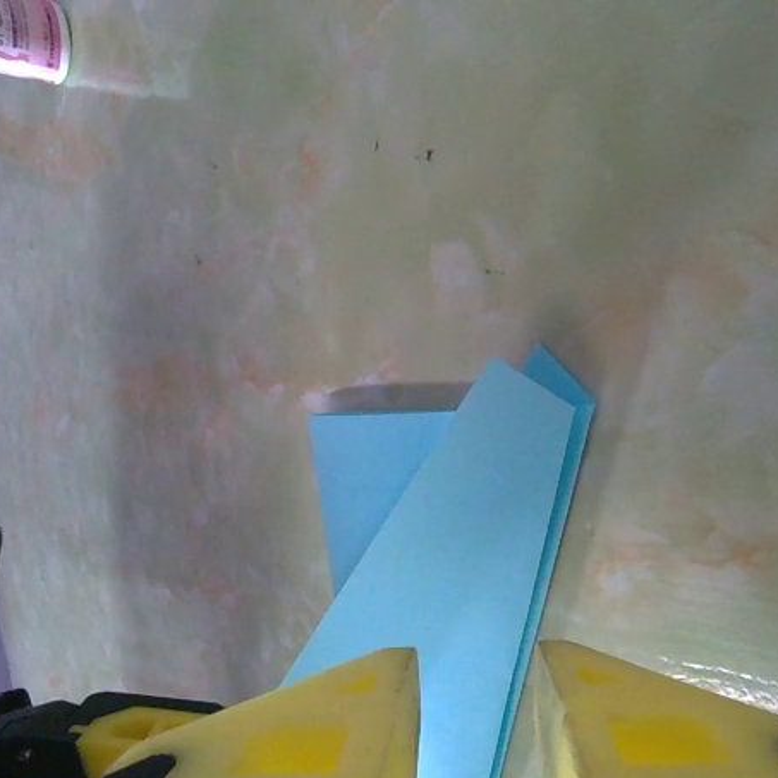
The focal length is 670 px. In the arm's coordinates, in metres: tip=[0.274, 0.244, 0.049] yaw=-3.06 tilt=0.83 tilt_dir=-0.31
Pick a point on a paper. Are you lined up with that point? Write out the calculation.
Paper: pixel (449, 579)
Going straight down, the gripper lands at: (622, 595)
Gap right in the picture ≈ -0.044 m
Gap up in the picture ≈ -0.008 m (as if seen from straight overhead; perspective puts the point's pixel above the landing spot)
Picture right, in the arm's axes = (cos(yaw), sin(yaw)) = (cos(-3.06), sin(-3.06)) = (-0.997, -0.082)
Picture up, in the arm's axes = (-sin(yaw), cos(yaw)) = (0.082, -0.997)
Move = gap right × picture right + gap up × picture up = -0.044 × (-0.997, -0.082) + (-0.008) × (0.082, -0.997) = (0.043, 0.012) m
Goal = tip + move = (0.274, 0.244) + (0.043, 0.012) = (0.317, 0.256) m
Length of the move = √(0.043² + 0.012²) = 0.045 m
Lined up (within 0.02 m)? 0.045 ≥ 0.02, so no
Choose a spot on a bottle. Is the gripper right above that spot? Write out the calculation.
Bottle: pixel (18, 38)
Going straight down, the gripper lands at: (622, 595)
Gap right in the picture ≈ -0.240 m
Gap up in the picture ≈ 0.155 m
Picture right, in the arm's axes = (cos(yaw), sin(yaw)) = (cos(-3.06), sin(-3.06)) = (-0.997, -0.082)
Picture up, in the arm's axes = (-sin(yaw), cos(yaw)) = (0.082, -0.997)
Move = gap right × picture right + gap up × picture up = -0.240 × (-0.997, -0.082) + 0.155 × (0.082, -0.997) = (0.252, -0.135) m
Goal = tip + move = (0.274, 0.244) + (0.252, -0.135) = (0.526, 0.109) m
Length of the move = √(0.252² + (-0.135)²) = 0.286 m
Lined up (within 0.02 m)? 0.286 ≥ 0.02, so no
